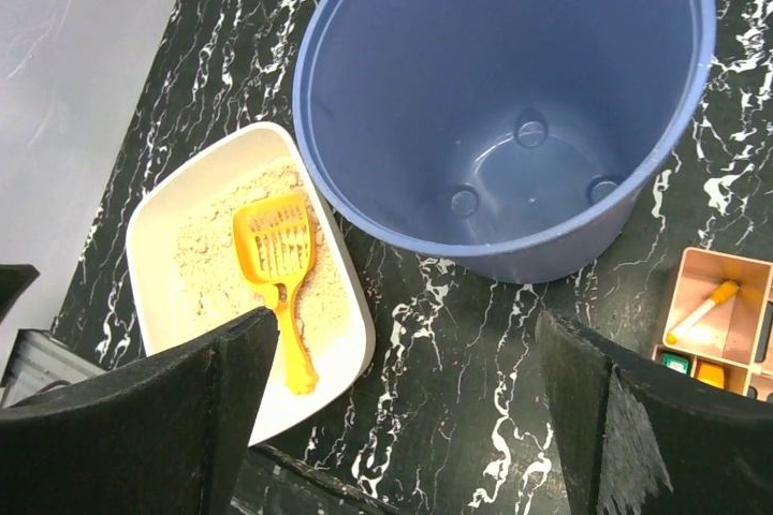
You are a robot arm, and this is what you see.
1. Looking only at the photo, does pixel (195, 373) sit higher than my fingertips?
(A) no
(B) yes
A
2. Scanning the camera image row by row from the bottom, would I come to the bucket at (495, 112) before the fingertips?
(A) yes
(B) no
B
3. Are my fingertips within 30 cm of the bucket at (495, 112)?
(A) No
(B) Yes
A
